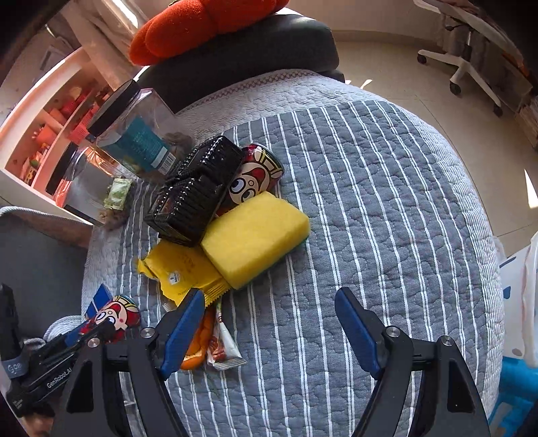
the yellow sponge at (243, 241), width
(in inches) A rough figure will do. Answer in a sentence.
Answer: The span of the yellow sponge at (243, 241) from edge to edge is 3in.
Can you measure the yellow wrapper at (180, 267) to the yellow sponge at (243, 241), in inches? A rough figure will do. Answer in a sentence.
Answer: The straight-line distance between the yellow wrapper at (180, 267) and the yellow sponge at (243, 241) is 4in.
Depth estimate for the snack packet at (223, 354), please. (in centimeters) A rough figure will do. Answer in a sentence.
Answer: The snack packet at (223, 354) lies at roughly 16cm from the camera.
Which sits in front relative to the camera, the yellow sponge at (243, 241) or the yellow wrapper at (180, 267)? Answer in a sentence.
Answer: Comparing the yellow sponge at (243, 241) and the yellow wrapper at (180, 267), the smaller distance from the camera belongs to the yellow sponge.
